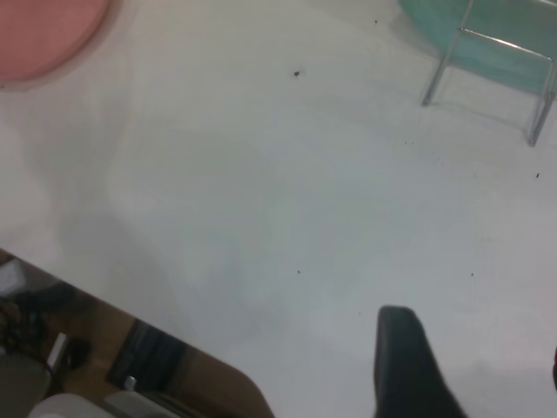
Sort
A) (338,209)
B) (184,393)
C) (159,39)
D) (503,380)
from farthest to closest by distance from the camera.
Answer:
(184,393)
(159,39)
(338,209)
(503,380)

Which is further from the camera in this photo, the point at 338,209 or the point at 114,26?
the point at 114,26

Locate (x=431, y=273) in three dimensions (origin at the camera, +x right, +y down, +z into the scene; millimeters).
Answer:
(116, 44, 393)

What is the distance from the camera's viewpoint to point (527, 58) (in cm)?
40.5

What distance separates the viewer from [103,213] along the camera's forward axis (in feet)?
1.515

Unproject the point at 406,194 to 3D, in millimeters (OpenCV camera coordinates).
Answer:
(103, -15, 413)

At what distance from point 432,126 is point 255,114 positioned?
148 mm

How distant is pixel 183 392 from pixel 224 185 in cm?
112.3

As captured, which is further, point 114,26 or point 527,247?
point 114,26

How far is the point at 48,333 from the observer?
1594mm

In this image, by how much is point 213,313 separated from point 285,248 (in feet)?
0.251

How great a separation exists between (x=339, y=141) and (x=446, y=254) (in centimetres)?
12.4

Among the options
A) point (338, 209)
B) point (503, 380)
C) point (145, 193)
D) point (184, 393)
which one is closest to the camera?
point (503, 380)

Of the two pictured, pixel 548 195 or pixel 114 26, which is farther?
pixel 114 26

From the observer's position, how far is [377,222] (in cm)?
41.1

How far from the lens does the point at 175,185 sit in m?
0.456

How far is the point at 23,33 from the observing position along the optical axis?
53.1 cm

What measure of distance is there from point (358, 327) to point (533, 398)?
4.85 inches

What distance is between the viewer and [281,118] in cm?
45.4

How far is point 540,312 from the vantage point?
1.216 ft

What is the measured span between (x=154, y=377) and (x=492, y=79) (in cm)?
127.0

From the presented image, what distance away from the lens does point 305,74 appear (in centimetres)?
46.1

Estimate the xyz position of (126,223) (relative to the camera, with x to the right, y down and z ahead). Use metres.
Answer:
(-0.126, 0.009, 0.455)
